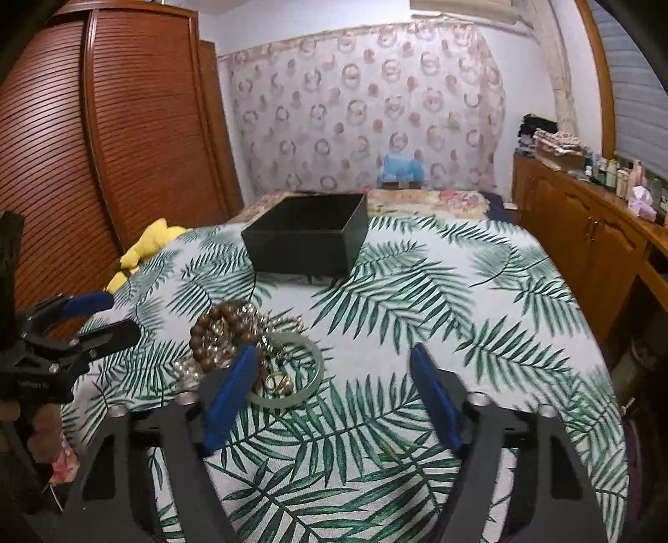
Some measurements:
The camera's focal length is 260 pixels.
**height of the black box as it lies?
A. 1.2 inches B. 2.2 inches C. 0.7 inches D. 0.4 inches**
B.

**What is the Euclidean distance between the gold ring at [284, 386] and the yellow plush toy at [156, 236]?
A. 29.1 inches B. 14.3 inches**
A.

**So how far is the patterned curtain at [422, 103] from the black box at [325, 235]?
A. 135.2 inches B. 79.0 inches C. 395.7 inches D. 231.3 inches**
B.

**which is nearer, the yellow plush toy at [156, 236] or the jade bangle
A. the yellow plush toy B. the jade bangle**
B.

